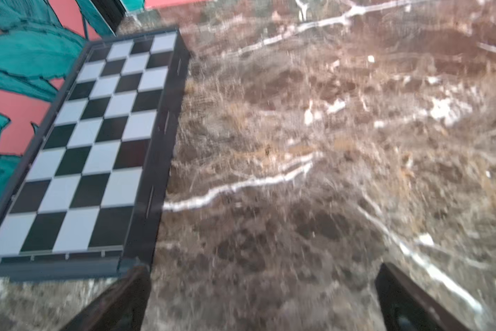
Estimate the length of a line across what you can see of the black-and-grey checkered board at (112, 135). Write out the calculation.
Physical size ~ 22.5 cm
Edge pixels: (51, 253), (166, 33)
Size in the image = sqrt((166 - 51)**2 + (253 - 33)**2) = 248 px
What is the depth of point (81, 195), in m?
0.183
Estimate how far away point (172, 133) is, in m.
0.232
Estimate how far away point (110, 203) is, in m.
0.175
